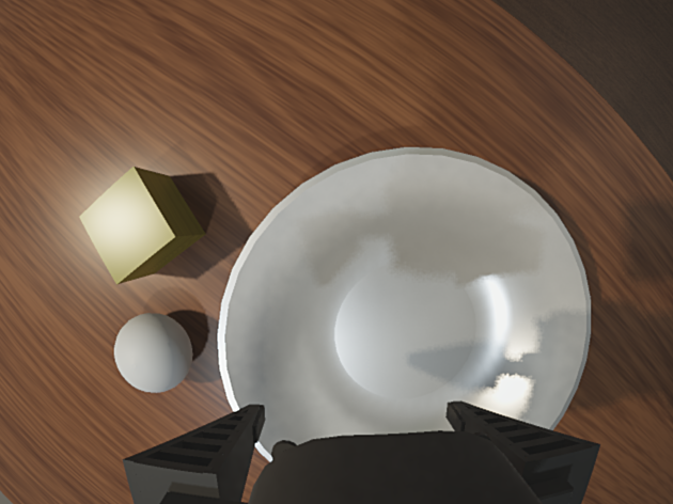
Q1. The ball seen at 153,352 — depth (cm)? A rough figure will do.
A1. 16 cm or so.

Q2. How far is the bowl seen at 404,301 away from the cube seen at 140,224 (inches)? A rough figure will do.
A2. It comes to 5 in.

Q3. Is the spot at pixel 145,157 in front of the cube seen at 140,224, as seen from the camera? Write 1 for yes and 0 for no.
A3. 0

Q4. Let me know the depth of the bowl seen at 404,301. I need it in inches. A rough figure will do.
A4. 8 in from the camera.

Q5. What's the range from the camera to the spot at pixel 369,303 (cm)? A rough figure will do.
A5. Its depth is about 20 cm.

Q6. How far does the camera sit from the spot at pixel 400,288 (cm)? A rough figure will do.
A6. Around 19 cm.

